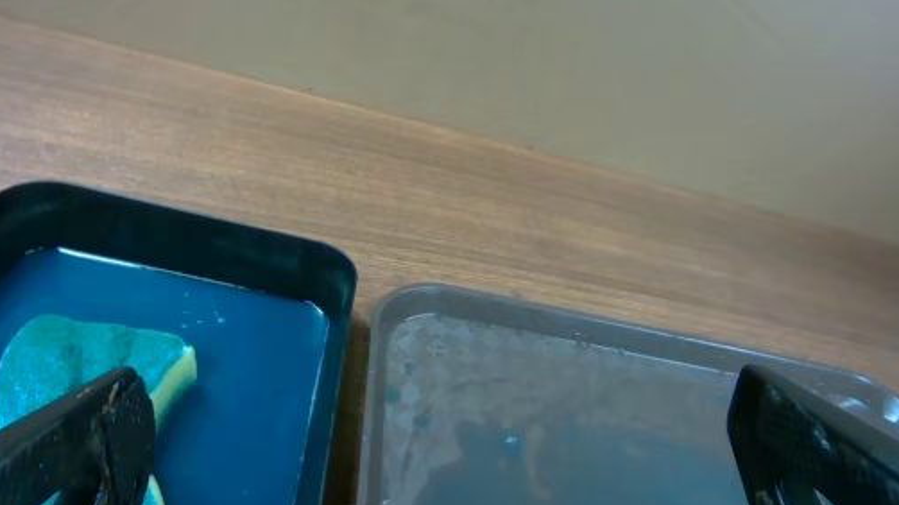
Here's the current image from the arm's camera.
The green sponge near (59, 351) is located 21 centimeters from the end effector's fingertips.
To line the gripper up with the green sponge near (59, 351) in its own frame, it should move 15 centimeters to the left and 9 centimeters down.
